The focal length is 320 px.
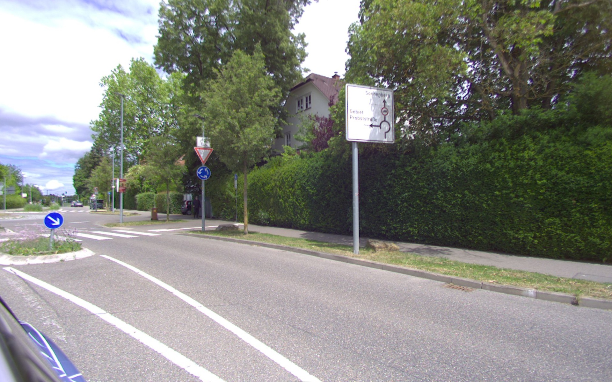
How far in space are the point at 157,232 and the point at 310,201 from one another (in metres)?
7.54

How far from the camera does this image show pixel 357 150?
1143 cm

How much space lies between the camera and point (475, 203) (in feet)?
31.1

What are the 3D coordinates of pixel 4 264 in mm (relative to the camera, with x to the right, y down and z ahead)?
(-6542, 1588, 7003)

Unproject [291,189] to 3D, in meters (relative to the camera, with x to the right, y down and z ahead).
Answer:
(-0.52, -0.04, 16.45)

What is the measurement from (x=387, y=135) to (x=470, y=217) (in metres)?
3.61

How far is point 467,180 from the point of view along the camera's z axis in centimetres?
970

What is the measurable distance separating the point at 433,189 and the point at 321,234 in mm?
5510

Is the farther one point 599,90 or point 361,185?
point 361,185

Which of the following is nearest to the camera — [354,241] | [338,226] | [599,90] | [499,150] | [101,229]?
[599,90]

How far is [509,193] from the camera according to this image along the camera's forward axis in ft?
28.9

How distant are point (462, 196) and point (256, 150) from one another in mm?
7853

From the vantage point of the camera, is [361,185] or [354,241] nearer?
[354,241]

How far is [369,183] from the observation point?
483 inches

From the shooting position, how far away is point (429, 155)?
10.9 m

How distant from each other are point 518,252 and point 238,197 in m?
16.1

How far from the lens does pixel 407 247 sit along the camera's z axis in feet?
33.6

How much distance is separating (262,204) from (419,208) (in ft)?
33.5

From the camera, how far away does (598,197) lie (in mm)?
7471

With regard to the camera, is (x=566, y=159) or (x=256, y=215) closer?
(x=566, y=159)

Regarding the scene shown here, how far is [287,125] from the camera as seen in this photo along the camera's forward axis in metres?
23.9

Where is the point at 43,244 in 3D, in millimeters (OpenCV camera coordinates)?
(-6710, 1367, 8286)

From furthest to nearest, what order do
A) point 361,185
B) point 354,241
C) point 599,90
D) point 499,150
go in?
point 361,185
point 354,241
point 499,150
point 599,90
